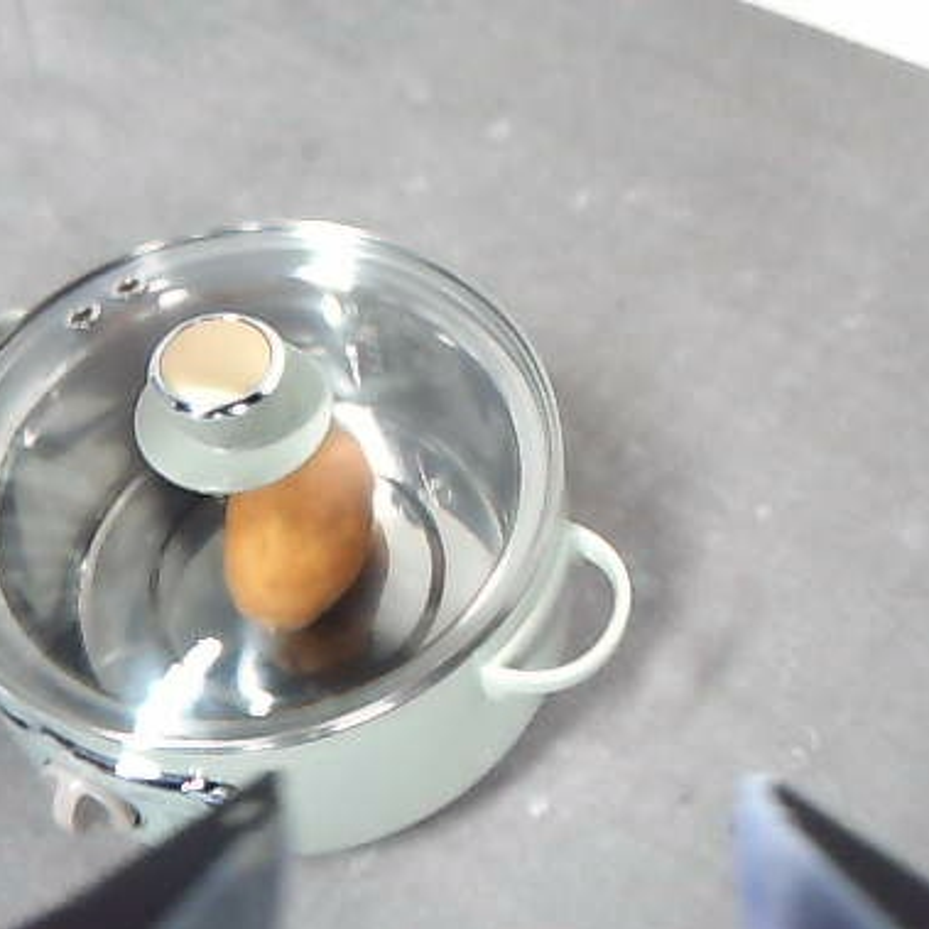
**Which way must you shift to be aligned with the potato located at x=297, y=545: left or right?
(1) left
(2) right**
1

**Along the approach vector, what's the offset from the TCP to the potato located at x=297, y=545?
(1) 19 inches
(2) 12 inches**
2

